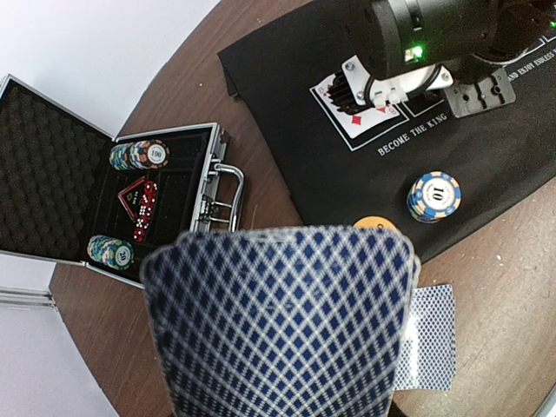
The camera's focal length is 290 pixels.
[request] Seen from the camera, which is farther off, point (344, 80) or point (413, 235)?
[reply] point (413, 235)
[request] Find the distance between point (89, 9) and the camera. Don't use digits.
[reply] thirty centimetres
[request] distance camera point (482, 288)
Don't use digits.
[reply] twenty-one centimetres
[request] Check: point (244, 198) nearer than 70 centimetres to camera? Yes or no?
[reply] yes
